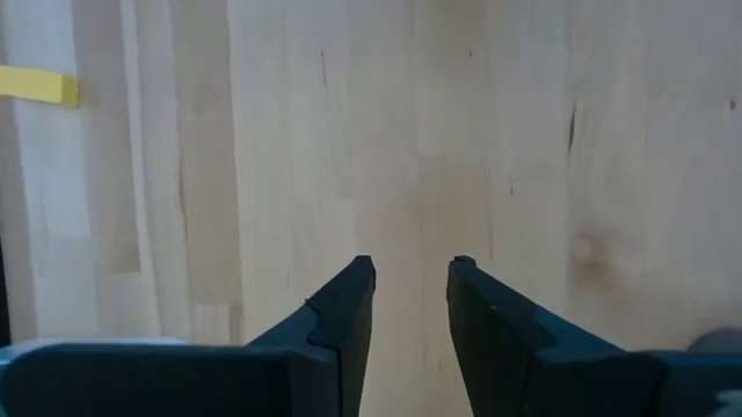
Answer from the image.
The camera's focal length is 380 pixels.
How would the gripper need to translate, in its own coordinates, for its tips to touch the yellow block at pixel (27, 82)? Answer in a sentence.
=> Expressed in the hand's own frame, the displacement to the yellow block at pixel (27, 82) is 11.9 inches to the left, 2.0 inches up and 9.2 inches forward.
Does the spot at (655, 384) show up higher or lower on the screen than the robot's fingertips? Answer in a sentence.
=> In the photo, the spot at (655, 384) appears lower than the robot's fingertips.
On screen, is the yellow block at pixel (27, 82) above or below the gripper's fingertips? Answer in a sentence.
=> In the shot, the yellow block at pixel (27, 82) is above the gripper's fingertips.
